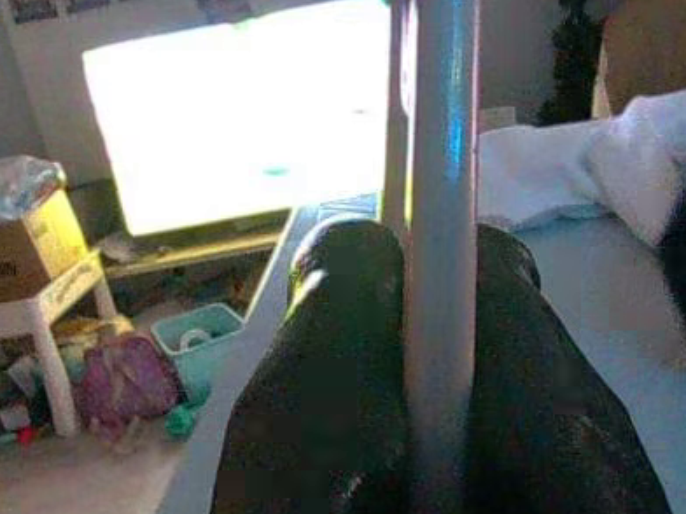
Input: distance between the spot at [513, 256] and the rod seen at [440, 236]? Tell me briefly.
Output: Roughly 19 mm.
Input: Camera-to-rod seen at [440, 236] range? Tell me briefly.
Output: Roughly 67 mm from the viewpoint.
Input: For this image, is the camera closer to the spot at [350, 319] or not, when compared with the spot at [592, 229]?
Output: yes
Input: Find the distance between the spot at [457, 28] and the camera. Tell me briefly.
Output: Somewhere near 71 mm.
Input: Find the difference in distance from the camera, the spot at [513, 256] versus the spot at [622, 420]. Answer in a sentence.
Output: The spot at [513, 256] is 20 mm farther back.
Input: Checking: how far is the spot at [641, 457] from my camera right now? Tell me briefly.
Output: 60 mm from the camera.
